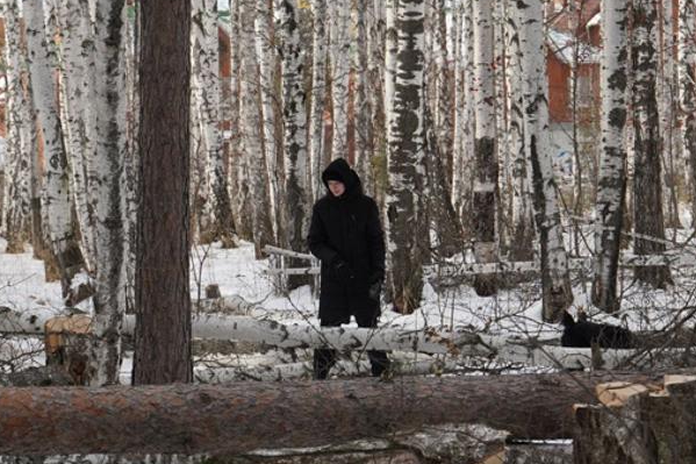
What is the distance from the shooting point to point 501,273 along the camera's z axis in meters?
28.0

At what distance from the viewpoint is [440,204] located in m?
33.5

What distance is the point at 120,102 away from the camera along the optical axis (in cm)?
1452

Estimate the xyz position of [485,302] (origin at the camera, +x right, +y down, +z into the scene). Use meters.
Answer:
(1.55, 0.80, 25.76)

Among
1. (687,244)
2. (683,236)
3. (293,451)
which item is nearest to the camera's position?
(293,451)

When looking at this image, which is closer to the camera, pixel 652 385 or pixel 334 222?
pixel 652 385

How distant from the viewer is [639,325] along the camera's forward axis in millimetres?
17443

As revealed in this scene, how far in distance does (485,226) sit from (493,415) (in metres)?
19.4

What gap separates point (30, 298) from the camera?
25429 mm

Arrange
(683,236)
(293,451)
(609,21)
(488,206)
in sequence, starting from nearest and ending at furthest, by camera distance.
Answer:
(293,451) → (609,21) → (488,206) → (683,236)

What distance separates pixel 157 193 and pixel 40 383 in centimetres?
230

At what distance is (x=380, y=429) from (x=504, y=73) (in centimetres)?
3697

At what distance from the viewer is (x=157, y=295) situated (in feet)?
42.2

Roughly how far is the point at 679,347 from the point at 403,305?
37.5 ft

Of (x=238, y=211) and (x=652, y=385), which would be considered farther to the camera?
(x=238, y=211)

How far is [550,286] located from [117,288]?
9436mm

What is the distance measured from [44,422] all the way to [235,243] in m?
35.9

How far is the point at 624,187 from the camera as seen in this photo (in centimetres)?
2466

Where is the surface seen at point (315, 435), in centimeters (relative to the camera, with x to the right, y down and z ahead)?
(-15, 92, 1032)

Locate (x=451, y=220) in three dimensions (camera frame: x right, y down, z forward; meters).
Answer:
(1.51, -0.17, 33.24)

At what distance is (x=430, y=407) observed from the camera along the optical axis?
34.5 ft

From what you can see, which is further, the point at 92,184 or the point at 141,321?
the point at 92,184

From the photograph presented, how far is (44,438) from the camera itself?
395 inches
